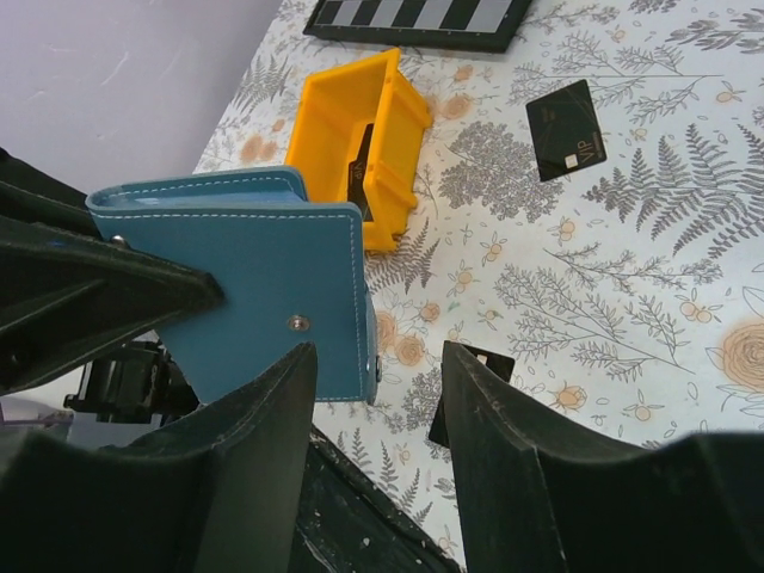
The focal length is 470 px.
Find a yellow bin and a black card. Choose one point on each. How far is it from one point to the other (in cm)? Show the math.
Yellow bin: at (359, 108), depth ≈ 51.5 cm
Black card: at (566, 134), depth ≈ 39.8 cm
Gap across the image ≈ 19.4 cm
Depth gap = 51.5 − 39.8 = 11.7 cm
Distance = √(gap across the image² + depth gap²) = √(19.4² + 11.7²) = 22.7 cm
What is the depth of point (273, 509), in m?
0.094
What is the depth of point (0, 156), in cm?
15.5
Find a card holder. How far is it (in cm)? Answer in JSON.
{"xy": [282, 256], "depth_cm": 15.5}
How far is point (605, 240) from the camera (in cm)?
35.6
